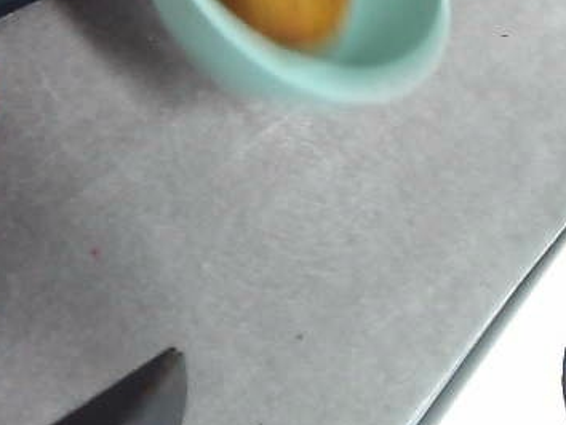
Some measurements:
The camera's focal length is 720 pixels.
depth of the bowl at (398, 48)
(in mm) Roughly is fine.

312 millimeters.

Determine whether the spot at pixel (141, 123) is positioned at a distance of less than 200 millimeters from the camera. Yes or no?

No.

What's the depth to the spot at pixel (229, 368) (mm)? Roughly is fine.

308 millimeters.

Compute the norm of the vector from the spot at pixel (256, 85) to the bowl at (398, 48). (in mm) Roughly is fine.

67 millimeters.

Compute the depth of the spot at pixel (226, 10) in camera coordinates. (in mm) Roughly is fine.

297 millimeters.

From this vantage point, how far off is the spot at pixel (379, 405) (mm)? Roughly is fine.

327 millimeters.

